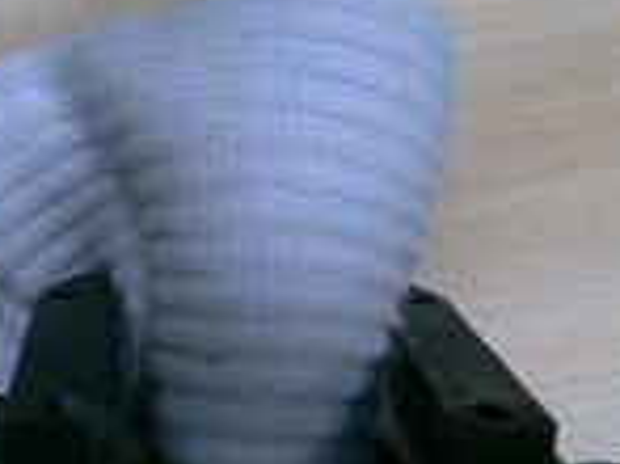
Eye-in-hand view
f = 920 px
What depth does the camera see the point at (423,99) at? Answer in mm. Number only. 103
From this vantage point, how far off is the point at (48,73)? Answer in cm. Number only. 9.9
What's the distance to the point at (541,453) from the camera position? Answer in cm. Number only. 7.9
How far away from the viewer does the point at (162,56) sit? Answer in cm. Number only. 9.5
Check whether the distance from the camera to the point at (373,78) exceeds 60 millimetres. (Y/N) Y.
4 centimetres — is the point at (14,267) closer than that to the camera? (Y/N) N.
